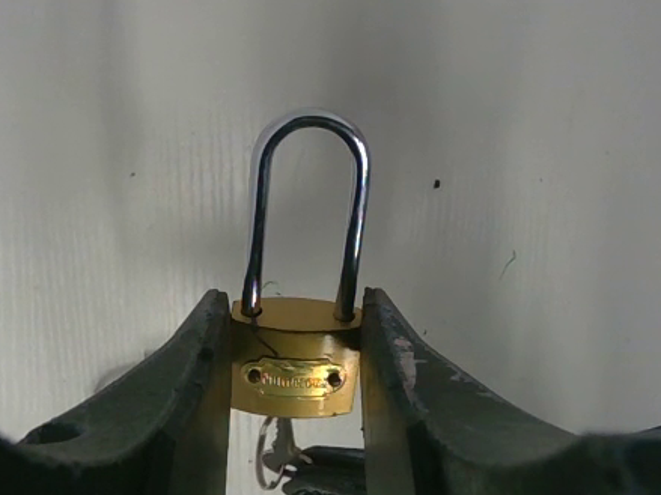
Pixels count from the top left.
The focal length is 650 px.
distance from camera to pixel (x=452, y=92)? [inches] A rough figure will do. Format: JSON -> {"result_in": 13}
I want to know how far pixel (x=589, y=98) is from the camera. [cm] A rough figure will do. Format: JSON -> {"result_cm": 35}
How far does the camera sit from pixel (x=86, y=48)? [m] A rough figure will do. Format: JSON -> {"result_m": 0.26}
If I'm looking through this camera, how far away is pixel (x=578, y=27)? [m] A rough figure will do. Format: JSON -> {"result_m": 0.34}
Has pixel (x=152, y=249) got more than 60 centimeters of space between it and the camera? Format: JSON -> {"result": false}
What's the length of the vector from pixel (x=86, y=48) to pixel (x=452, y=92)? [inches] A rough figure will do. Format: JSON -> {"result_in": 7}
